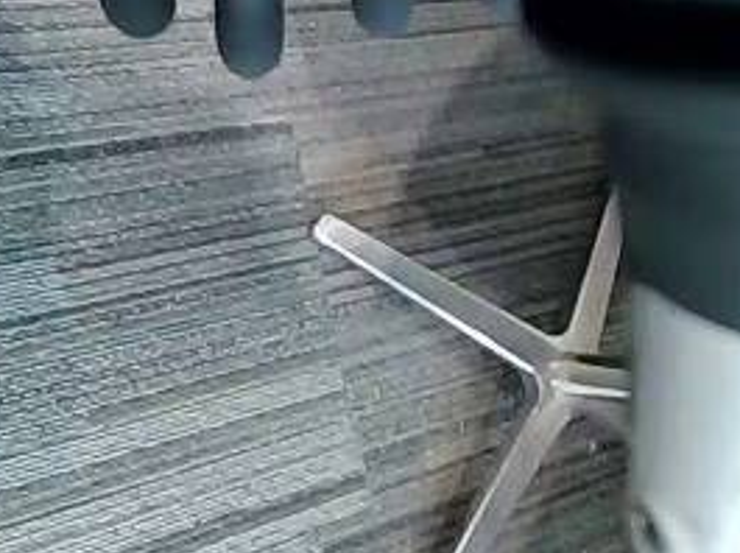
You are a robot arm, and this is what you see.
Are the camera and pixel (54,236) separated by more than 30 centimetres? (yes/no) yes
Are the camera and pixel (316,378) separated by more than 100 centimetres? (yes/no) no
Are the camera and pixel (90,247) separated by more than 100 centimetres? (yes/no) no
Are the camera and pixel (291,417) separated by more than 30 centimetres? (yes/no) yes
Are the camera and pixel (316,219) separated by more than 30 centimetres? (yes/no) yes
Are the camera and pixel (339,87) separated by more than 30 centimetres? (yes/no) yes
